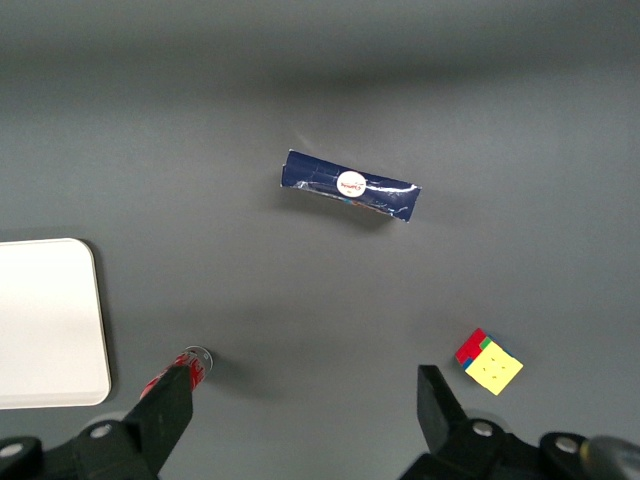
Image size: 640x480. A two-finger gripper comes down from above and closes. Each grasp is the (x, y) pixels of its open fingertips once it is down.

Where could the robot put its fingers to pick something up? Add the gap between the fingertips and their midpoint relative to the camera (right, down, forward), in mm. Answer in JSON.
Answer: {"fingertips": [[342, 209], [356, 162]], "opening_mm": 59, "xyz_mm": [30, -64, 459]}

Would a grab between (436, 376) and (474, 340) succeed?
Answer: No

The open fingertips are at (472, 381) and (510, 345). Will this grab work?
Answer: Yes

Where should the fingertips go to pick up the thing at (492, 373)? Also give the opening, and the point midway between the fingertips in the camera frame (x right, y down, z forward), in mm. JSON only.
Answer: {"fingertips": [[467, 378], [507, 341]], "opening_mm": 77, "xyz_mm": [233, 172, 550]}

